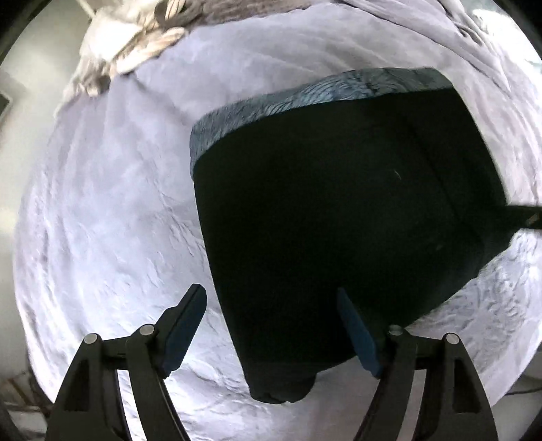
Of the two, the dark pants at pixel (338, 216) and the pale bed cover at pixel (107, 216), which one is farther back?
pale bed cover
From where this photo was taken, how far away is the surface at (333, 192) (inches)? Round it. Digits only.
5
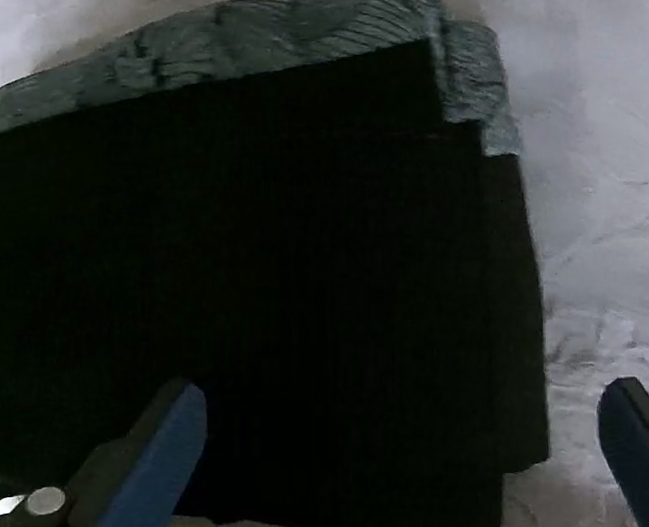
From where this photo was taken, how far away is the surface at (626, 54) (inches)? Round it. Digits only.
7
